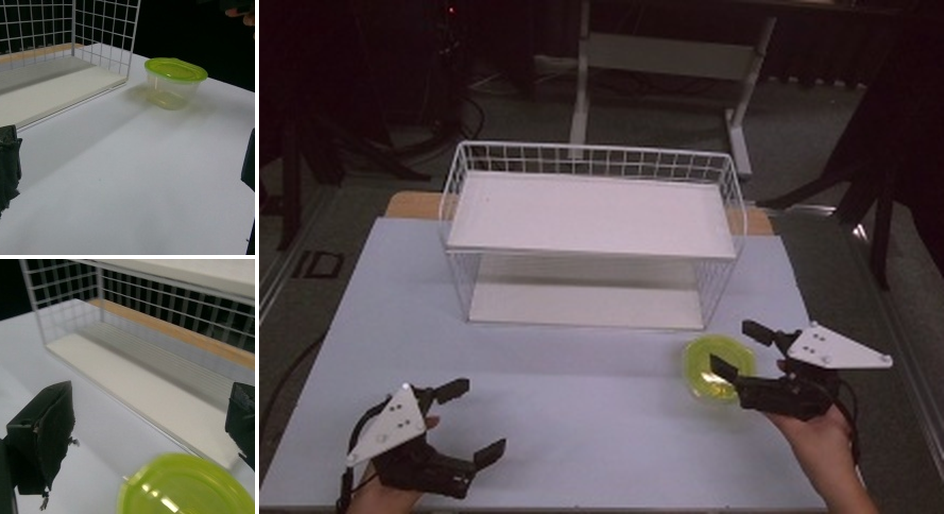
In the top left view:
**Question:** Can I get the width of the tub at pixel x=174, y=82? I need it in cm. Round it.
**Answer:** The real width of the tub at pixel x=174, y=82 is roughly 8 cm.

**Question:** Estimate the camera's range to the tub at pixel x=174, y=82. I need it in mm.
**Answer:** The camera is separated from the tub at pixel x=174, y=82 by 353 mm.

